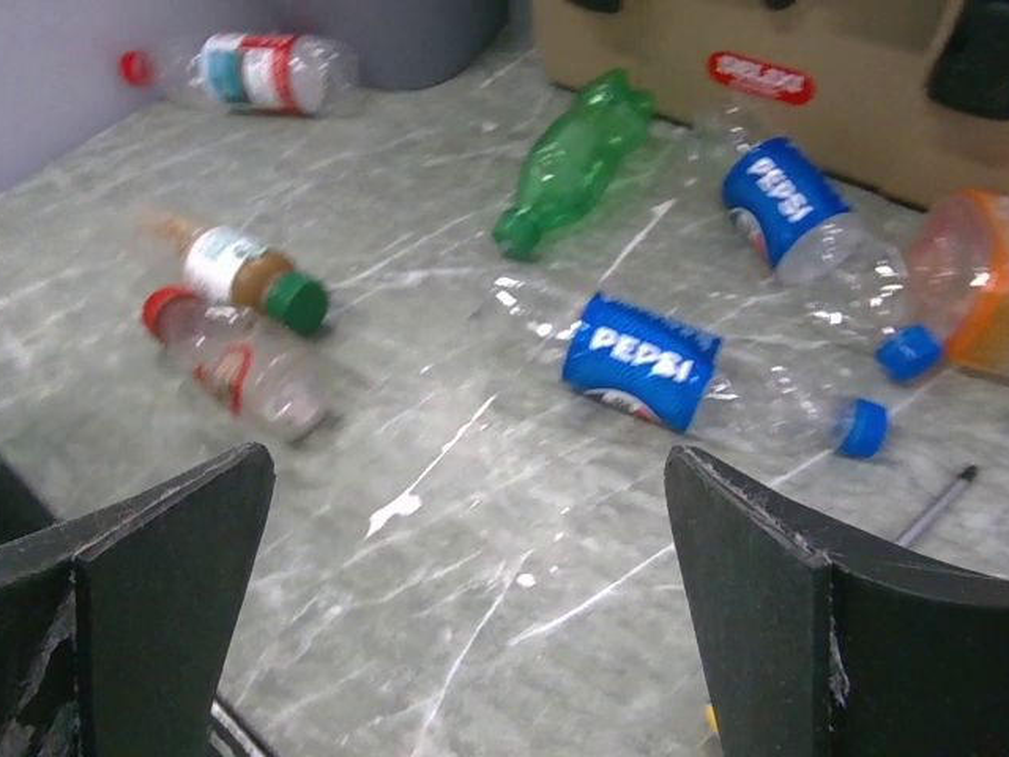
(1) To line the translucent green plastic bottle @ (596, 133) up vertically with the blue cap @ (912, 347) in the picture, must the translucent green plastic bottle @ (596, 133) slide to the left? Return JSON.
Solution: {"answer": "no"}
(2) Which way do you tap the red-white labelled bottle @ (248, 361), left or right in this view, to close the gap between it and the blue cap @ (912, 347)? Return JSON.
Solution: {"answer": "right"}
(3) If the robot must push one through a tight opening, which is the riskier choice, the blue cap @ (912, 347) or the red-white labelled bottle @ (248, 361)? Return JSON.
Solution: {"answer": "the red-white labelled bottle"}
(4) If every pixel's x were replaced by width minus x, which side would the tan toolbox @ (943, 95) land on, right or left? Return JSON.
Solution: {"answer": "left"}
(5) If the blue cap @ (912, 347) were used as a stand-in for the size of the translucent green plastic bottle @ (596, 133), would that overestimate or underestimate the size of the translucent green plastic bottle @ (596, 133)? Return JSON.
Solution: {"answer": "underestimate"}
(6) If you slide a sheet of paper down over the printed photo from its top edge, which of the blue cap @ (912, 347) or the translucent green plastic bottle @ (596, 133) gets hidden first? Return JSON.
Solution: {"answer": "the translucent green plastic bottle"}
